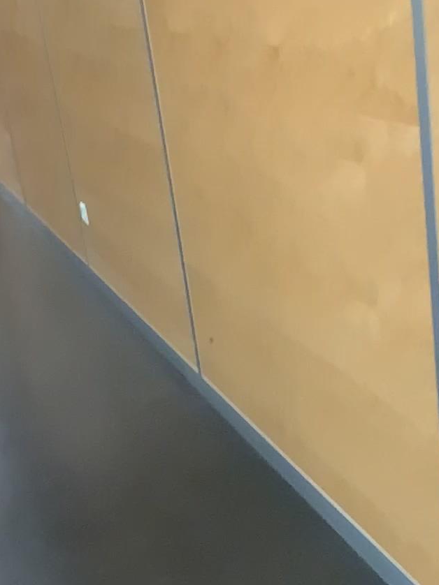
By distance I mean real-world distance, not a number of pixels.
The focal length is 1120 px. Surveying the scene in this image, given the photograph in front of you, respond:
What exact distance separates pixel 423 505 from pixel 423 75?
871 mm

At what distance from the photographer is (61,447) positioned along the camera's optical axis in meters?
3.43

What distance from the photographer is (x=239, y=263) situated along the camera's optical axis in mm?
2984

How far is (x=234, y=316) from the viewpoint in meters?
3.13

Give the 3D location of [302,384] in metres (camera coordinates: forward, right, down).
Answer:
(2.74, 0.21, 0.23)

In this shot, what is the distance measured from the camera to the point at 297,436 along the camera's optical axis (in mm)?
2879

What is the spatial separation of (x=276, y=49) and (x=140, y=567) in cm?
127

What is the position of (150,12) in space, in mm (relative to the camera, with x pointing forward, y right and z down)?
(3240, -196, -797)

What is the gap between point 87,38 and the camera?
13.3 ft

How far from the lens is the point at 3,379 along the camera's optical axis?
159 inches

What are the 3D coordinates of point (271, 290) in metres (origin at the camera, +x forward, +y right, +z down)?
(2.80, 0.13, -0.01)

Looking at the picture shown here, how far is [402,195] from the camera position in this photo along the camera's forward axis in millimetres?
2014

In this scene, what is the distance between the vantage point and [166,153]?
3418 mm

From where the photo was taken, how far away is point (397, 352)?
2.19m
